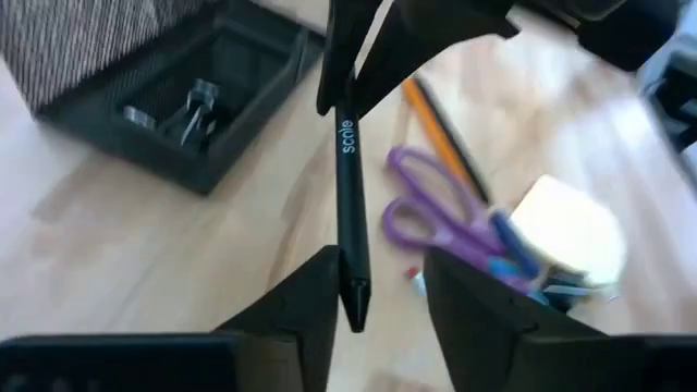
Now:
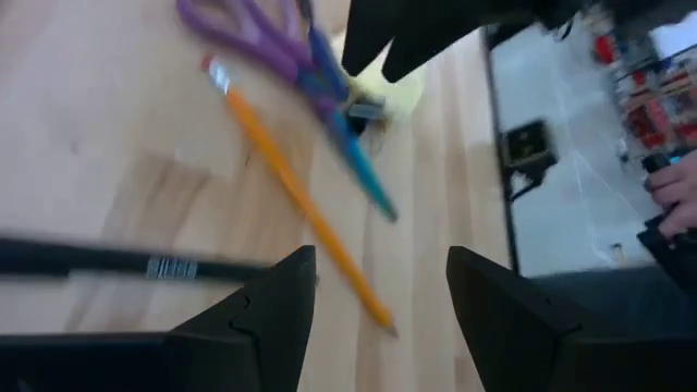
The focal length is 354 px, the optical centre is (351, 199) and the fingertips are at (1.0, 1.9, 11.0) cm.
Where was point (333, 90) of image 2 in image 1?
[522, 269]
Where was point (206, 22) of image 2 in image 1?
[405, 235]
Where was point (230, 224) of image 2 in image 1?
out of view
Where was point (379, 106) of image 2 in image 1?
[578, 277]
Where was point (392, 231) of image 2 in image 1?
out of view
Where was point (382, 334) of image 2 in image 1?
out of view
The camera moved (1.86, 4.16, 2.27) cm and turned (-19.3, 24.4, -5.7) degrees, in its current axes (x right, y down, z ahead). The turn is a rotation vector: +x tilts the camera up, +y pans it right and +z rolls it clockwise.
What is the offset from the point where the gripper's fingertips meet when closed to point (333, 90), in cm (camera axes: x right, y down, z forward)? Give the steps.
Match in image 1: (522, 269)
Lens distortion: small
Without the rotation = (522, 269) rotated by (19.3, -24.4, 5.7) degrees = (356, 154)
Disparity in y = 154 − 90 = 64 px
Pixels from centre = 154 − 199 = -45 px
Depth = (focal length × move down − pixels from centre × move ahead) ÷ disparity = (354 × 4.16 − (-45) × 2.27) ÷ 64 = (1472.64 − (-102.15)) ÷ 64 = 1574.79 ÷ 64 = 24.6 cm
Right of the camera = (x − centre x) × depth ÷ focal length = (333 − 351) × 24.6 ÷ 354 = -1.3 cm
Down from the camera = (y − centre y) × depth ÷ focal length = (90 − 199) × 24.6 ÷ 354 = -7.6 cm
Offset = (right, down, depth) − fingertips = (-1.3, -7.6, 24.6) − (1.0, 1.9, 11.0) = (-2.3, -9.5, 13.6) cm
Between the fingers? no
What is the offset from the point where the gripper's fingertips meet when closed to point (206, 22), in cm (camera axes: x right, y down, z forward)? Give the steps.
Match in image 1: (405, 235)
Lens distortion: small
Without the rotation = (405, 235) rotated by (19.3, -24.4, 5.7) degrees = (252, 109)
Disparity in y = 109 − 22 = 87 px
Pixels from centre = 109 − 199 = -90 px
Depth = (focal length × move down − pixels from centre × move ahead) ÷ disparity = (354 × 4.16 − (-90) × 2.27) ÷ 87 = (1472.64 − (-204.3)) ÷ 87 = 1676.94 ÷ 87 = 19.3 cm
Right of the camera ≈ -8.0 cm
Down from the camera ≈ -9.8 cm
Offset = (right, down, depth) − fingertips = (-8.0, -9.8, 19.3) − (1.0, 1.9, 11.0) = (-9.0, -11.7, 8.3) cm
Between the fingers? no
